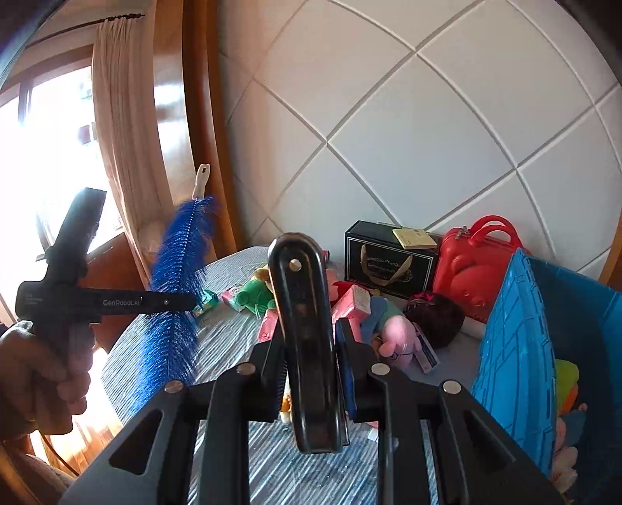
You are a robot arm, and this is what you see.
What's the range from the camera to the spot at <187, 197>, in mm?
Close to 1012 mm.
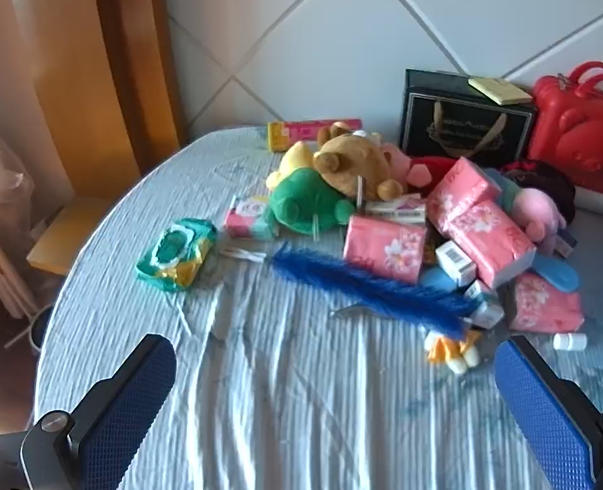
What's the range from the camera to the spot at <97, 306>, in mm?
Close to 592 mm.
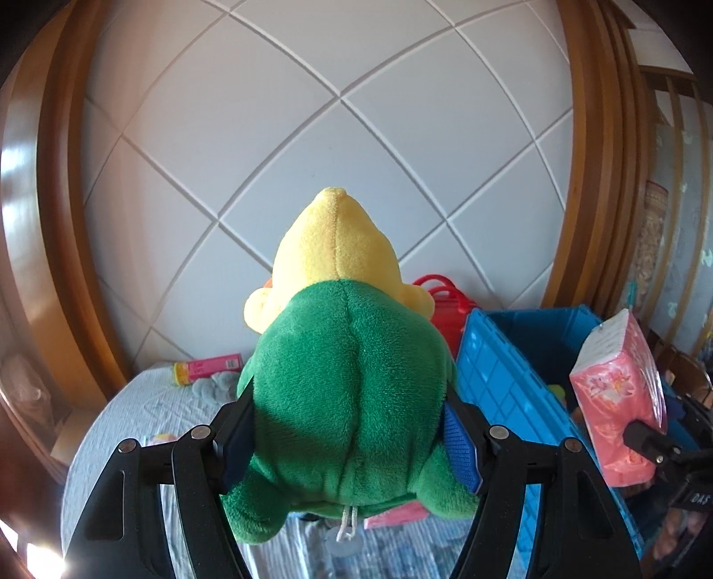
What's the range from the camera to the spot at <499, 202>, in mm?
Close to 691 mm.
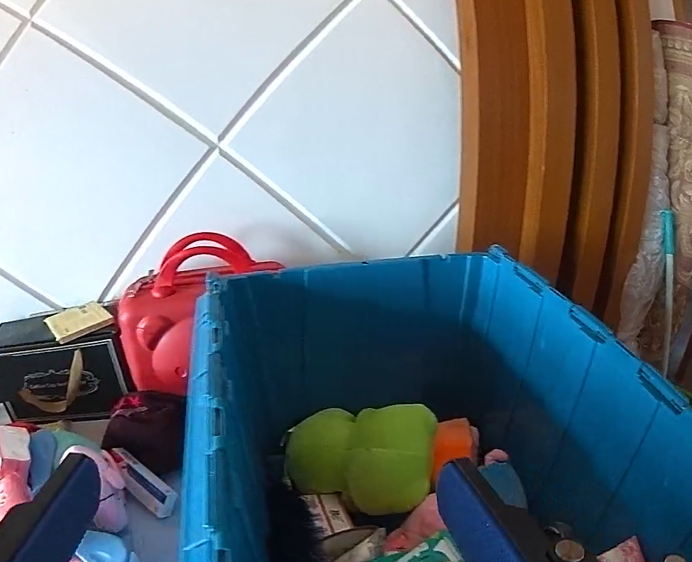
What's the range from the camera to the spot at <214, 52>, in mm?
Close to 640 mm.
